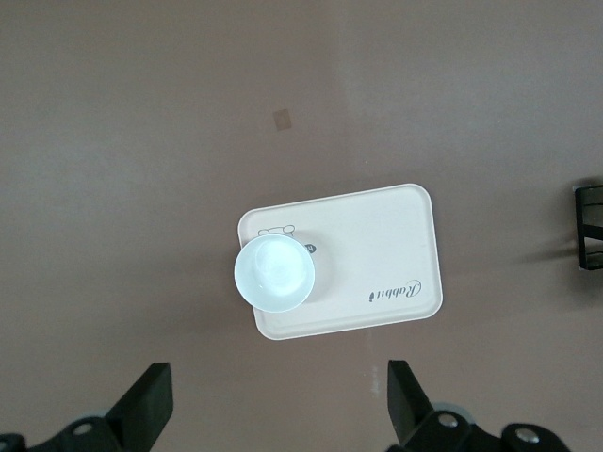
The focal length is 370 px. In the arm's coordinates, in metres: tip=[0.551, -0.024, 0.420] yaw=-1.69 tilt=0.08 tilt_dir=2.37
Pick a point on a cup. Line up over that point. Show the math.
Cup: at (273, 266)
Spot straight below the gripper: (311, 228)
Gap right in the image ≈ -0.060 m
Gap up in the image ≈ -0.057 m
Image right, in the arm's axes = (cos(yaw), sin(yaw)) = (cos(-1.69), sin(-1.69)) = (-0.119, -0.993)
Image up, in the arm's axes = (-sin(yaw), cos(yaw)) = (0.993, -0.119)
Move = gap right × image right + gap up × image up = -0.060 × (-0.119, -0.993) + (-0.057) × (0.993, -0.119) = (-0.049, 0.066) m
New position = tip + move = (0.551, -0.024) + (-0.049, 0.066) = (0.502, 0.042) m
Length of the move = √((-0.049)² + 0.066²) = 0.082 m
Lined up before the move (within 0.02 m)? 0.082 ≥ 0.02, so no
